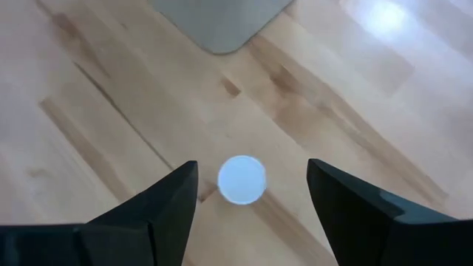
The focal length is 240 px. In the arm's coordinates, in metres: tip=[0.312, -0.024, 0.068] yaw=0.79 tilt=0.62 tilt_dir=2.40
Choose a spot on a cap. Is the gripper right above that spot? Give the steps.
Cap: pixel (242, 179)
Where the gripper would land: (255, 176)
Error right in the picture ~ -0.008 m
Error up in the picture ~ -0.002 m
Picture right, in the arm's axes = (cos(yaw), sin(yaw)) = (cos(0.79), sin(0.79)) = (0.704, 0.710)
Picture up, in the arm's axes = (-sin(yaw), cos(yaw)) = (-0.710, 0.704)
Move = error right * picture right + error up * picture up = -0.008 * (0.704, 0.710) + (-0.002) * (-0.710, 0.704) = (-0.004, -0.007) m
Goal = tip + move = (0.312, -0.024) + (-0.004, -0.007) = (0.308, -0.031) m
Length of the move = sqrt((-0.004)**2 + (-0.007)**2) = 0.008 m
Lined up (within 0.02 m)? 0.008 < 0.02, so yes
